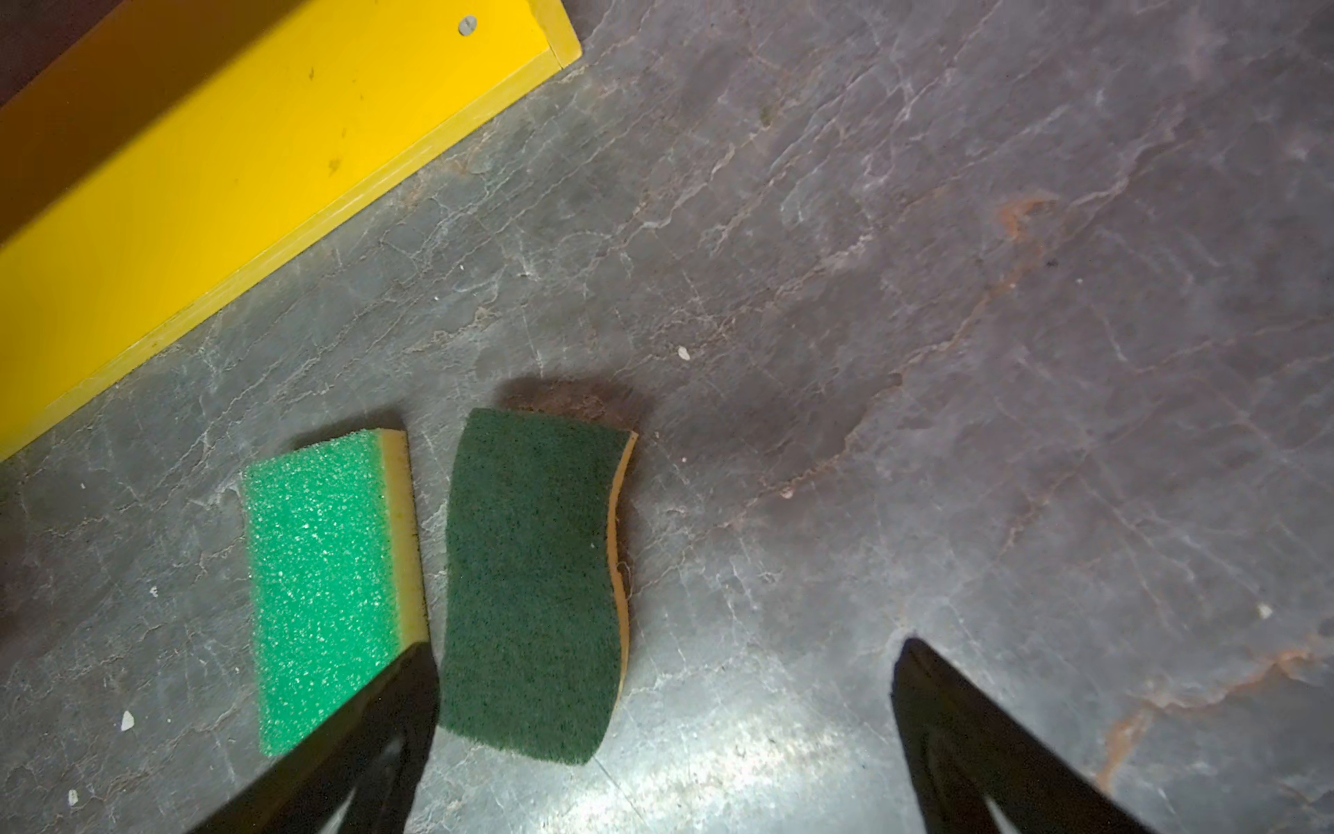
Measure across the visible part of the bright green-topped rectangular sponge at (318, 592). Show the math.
Physical size: about 7.2 cm
Opposite edges: (252, 597), (421, 586)
Size in pixels = sqrt((421 - 252)^2 + (597 - 586)^2) = 169 px
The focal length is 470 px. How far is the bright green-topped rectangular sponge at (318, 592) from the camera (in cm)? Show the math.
Depth = focal length * physical size / size in pixels = 470 * 7.2 / 169 = 20.0 cm
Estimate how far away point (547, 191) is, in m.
0.213
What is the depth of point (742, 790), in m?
0.167
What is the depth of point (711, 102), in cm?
20.0
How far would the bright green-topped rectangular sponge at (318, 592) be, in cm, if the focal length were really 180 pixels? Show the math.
Depth = focal length * physical size / size in pixels = 180 * 7.2 / 169 = 7.7 cm
